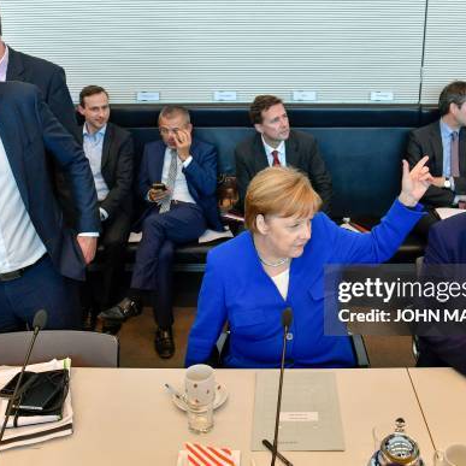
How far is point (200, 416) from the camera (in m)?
1.591
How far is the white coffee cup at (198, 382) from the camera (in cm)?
160.7
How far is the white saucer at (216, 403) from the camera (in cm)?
169.5
